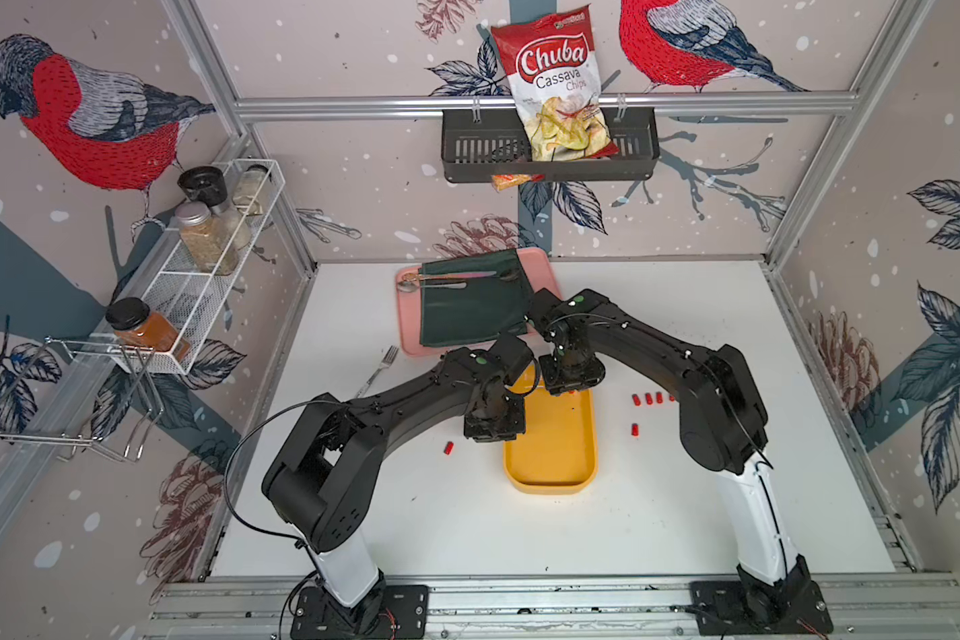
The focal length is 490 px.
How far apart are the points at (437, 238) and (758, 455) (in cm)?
88.1
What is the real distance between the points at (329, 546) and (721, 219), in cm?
111.3
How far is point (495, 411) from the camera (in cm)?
74.3
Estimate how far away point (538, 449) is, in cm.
91.1
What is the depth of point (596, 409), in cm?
98.5
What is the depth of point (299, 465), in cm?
48.0
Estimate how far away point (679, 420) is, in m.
0.589
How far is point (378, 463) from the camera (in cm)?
47.3
